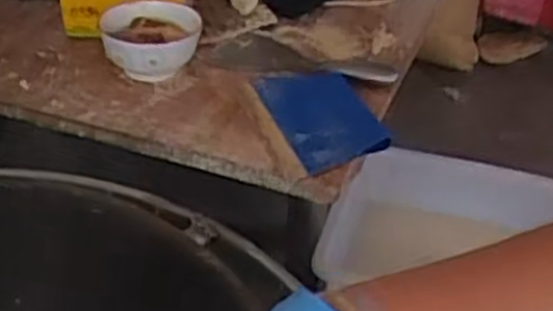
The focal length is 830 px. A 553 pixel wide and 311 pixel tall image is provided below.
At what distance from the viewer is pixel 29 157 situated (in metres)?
1.209

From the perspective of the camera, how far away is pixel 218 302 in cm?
68.0

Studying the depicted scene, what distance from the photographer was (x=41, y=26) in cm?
110.0

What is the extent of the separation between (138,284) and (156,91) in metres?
0.333

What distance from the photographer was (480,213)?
42.70 inches

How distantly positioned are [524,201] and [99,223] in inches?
23.40

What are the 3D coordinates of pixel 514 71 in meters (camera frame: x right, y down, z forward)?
(0.567, -0.204, 2.121)

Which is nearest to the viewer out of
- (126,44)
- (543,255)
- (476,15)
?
(543,255)

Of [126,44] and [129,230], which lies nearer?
[129,230]

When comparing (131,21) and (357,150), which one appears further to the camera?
(131,21)

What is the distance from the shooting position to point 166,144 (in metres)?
0.866

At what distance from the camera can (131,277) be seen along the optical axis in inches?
27.02

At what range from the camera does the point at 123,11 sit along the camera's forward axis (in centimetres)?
99.6

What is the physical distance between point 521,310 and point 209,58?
0.702 m

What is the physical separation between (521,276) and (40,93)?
69.2 centimetres

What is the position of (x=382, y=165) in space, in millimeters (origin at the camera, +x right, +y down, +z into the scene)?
(127, 13, 1054)

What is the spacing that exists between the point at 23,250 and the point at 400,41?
579mm

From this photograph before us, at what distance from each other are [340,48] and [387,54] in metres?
0.079

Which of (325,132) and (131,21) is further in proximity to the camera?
(131,21)

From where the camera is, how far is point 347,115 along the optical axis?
92.0cm

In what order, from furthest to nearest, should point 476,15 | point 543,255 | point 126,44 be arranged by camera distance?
point 476,15 > point 126,44 > point 543,255

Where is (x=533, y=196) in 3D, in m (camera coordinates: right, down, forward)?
(0.315, 0.050, 1.089)

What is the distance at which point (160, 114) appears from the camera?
91.1 cm
